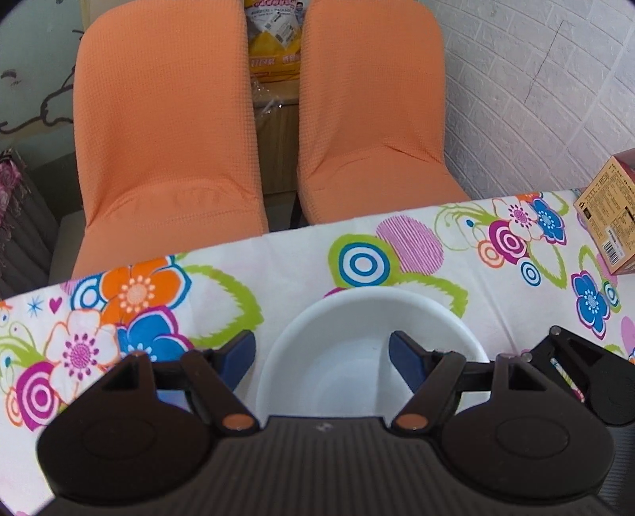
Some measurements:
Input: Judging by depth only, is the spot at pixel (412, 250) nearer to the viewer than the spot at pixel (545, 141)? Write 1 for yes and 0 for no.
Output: 1
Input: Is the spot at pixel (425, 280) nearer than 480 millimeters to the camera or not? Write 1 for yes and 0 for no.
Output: 1
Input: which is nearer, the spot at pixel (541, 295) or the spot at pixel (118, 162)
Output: The spot at pixel (541, 295).
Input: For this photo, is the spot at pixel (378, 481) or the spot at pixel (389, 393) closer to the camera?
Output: The spot at pixel (378, 481).
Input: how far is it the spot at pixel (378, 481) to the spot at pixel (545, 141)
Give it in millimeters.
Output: 743 millimeters.
